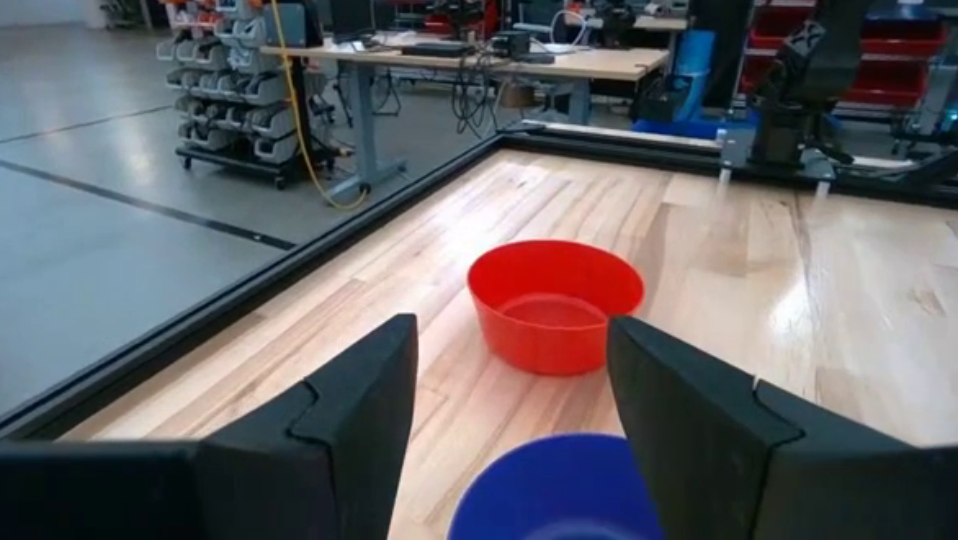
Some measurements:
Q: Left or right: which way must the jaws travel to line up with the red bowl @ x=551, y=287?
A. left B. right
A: B
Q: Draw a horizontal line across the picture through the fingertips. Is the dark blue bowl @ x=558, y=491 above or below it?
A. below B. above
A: A
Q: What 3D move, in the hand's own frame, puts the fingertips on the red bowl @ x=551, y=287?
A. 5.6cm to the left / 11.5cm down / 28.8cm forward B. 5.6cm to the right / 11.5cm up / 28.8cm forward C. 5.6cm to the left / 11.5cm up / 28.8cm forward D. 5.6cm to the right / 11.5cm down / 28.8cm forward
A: D
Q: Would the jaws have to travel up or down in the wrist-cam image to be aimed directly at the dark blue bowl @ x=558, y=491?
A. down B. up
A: A
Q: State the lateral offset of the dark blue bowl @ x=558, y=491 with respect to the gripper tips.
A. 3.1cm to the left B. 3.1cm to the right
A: B
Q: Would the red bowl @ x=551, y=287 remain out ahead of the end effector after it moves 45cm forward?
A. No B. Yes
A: A
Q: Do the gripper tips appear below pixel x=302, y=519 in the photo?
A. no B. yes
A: A
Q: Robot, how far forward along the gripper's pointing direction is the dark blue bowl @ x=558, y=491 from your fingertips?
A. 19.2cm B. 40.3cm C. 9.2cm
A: C
